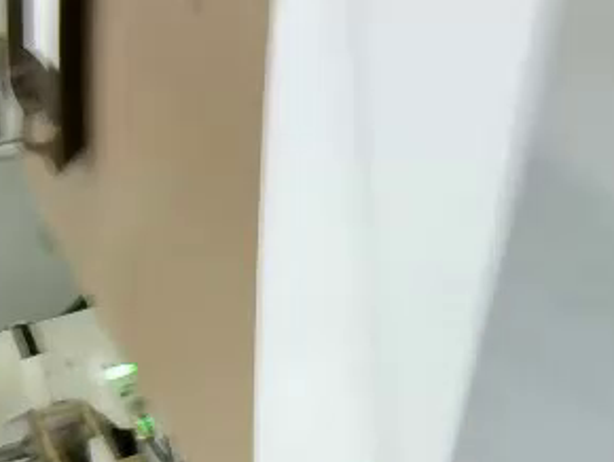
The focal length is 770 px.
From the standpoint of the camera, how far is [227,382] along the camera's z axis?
1.539ft

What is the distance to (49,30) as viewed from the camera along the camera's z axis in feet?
2.395

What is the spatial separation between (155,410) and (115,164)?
20.8 centimetres

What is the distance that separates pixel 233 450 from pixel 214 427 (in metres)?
0.029

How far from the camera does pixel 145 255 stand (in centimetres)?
56.7

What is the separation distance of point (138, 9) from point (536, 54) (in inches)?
14.08

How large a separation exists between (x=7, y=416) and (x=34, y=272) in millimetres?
4004

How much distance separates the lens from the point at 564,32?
0.644 feet

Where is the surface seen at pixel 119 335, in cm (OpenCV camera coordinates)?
(-17.2, 9.4, 68.3)

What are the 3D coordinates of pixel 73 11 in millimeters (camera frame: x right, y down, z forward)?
(-197, -183, 605)

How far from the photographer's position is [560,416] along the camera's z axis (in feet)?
0.726

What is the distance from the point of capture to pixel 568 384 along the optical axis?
0.711ft

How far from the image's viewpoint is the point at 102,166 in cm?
63.8

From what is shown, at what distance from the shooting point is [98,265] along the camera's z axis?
28.09 inches

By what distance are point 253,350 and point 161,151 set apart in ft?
0.505

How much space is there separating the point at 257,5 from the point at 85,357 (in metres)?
0.703

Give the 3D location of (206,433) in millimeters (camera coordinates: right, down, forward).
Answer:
(-72, 141, 523)

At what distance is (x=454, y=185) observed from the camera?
13.0 centimetres
